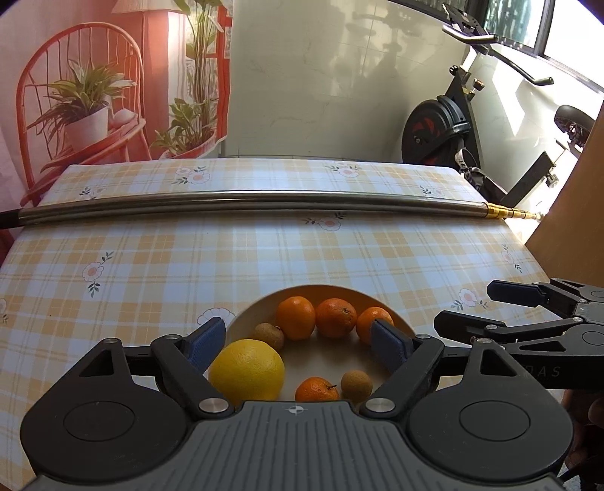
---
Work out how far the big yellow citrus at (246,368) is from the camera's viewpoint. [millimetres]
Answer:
185 mm.
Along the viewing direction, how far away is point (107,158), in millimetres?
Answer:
621 mm.
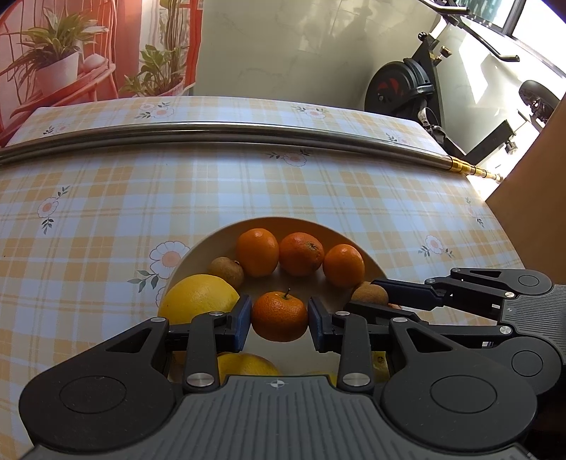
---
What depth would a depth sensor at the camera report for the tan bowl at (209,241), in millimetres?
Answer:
212 mm.
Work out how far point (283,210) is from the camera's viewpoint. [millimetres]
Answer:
286 mm.
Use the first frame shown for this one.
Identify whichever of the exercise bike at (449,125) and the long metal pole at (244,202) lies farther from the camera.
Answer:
The exercise bike.
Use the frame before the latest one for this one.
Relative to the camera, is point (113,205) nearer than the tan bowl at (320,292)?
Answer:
No.
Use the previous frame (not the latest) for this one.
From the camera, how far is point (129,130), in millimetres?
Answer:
667 mm.
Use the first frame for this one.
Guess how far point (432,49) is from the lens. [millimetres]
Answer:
1119 mm.
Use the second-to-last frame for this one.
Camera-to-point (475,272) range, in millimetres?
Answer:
364 mm.
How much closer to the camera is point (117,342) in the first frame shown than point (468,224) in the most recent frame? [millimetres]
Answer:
272 mm.
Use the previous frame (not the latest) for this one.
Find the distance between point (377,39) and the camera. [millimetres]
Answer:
1078 mm.
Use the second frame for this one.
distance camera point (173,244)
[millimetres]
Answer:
234 mm.
